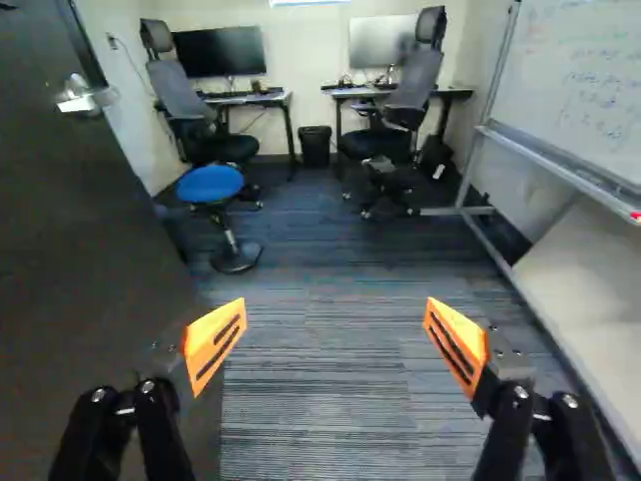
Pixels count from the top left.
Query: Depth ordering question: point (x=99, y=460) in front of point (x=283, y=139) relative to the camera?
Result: yes
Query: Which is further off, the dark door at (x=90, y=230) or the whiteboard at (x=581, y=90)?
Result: That's the whiteboard.
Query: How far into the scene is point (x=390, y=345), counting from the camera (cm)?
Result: Depth: 109.4 cm.
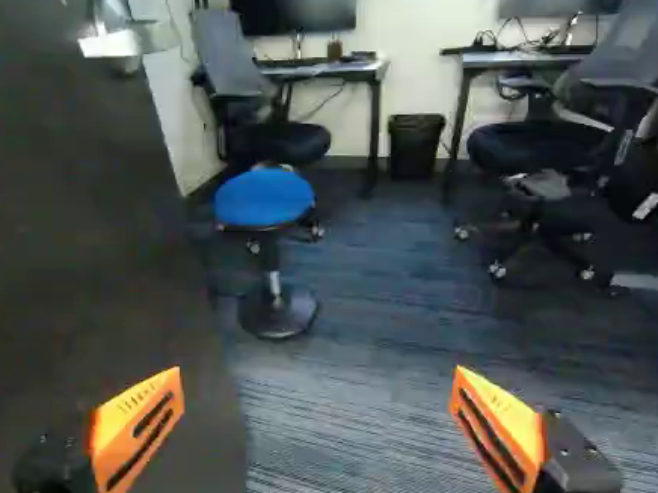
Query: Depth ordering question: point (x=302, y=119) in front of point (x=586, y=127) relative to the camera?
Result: no
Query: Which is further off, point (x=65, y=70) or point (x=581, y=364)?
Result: That's point (x=581, y=364).
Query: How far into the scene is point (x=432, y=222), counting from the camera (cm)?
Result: Depth: 218.3 cm.
